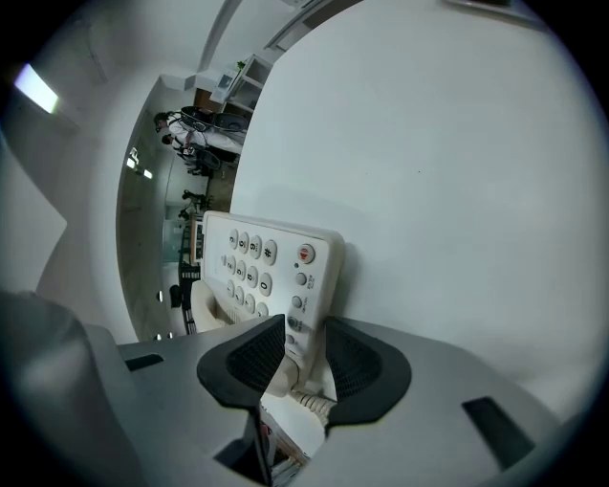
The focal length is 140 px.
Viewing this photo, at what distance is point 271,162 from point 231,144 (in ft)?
6.643

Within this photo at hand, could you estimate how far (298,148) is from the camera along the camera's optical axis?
0.166 meters

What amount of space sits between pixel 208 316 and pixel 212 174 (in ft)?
21.785

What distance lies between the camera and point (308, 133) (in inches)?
6.11

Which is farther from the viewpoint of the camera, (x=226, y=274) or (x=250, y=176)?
(x=250, y=176)

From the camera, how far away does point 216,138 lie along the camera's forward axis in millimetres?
1449

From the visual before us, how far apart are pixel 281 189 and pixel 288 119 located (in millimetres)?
124

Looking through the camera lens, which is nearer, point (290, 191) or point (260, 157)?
point (290, 191)

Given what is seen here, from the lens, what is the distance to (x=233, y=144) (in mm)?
1592

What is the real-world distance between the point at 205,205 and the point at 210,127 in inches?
165.69

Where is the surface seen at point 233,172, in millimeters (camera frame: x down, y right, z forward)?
(-1557, -1552, 2808)

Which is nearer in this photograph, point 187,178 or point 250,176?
point 250,176

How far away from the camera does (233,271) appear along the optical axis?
0.131 m

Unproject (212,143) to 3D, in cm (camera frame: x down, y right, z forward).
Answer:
(-131.8, -121.3, 150.1)

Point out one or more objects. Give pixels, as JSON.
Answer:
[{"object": "telephone", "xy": [265, 267]}]

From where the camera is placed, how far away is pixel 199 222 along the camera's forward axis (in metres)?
2.093

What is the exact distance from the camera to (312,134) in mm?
151

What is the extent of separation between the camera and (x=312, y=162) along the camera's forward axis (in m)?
0.149
